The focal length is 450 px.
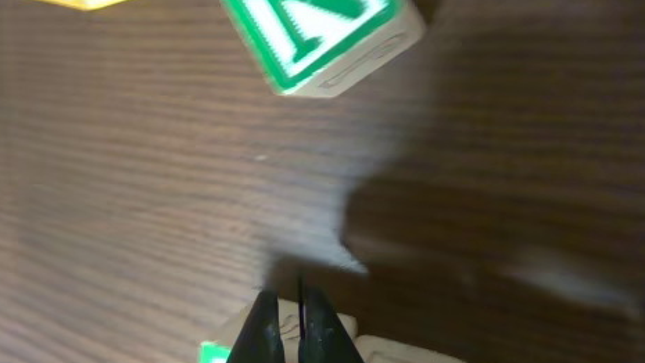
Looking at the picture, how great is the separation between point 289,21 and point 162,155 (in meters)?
0.073

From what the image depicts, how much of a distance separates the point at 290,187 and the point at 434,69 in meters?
0.049

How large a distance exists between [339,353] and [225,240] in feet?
0.248

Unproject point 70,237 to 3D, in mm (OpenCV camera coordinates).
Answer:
(-95, 21, 161)

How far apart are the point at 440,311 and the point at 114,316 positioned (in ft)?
0.375

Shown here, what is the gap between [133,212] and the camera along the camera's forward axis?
0.486ft

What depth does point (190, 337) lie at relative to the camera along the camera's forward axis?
5.77 inches

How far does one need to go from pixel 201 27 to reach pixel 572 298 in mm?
118

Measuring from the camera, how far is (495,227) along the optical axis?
0.109 metres

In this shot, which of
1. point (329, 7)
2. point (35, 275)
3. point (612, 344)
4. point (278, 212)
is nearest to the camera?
point (329, 7)

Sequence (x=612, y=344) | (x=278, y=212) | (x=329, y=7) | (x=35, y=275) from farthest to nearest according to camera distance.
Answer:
(x=35, y=275) > (x=278, y=212) > (x=612, y=344) > (x=329, y=7)

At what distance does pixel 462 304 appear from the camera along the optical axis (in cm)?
11.4

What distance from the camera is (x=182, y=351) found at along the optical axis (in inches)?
5.86

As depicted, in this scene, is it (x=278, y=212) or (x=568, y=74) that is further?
(x=278, y=212)

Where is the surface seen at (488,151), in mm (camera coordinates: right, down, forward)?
(38, -7, 107)

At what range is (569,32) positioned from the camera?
0.098m

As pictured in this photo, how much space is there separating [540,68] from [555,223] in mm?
34

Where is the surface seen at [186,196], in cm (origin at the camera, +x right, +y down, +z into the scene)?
(-4.3, 0.5, 13.9)

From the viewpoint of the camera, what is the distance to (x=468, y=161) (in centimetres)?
10.9

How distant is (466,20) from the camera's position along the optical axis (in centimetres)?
10.5

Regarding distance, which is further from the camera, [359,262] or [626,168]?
[359,262]

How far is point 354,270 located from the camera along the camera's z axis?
0.123m

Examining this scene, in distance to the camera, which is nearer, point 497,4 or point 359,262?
point 497,4
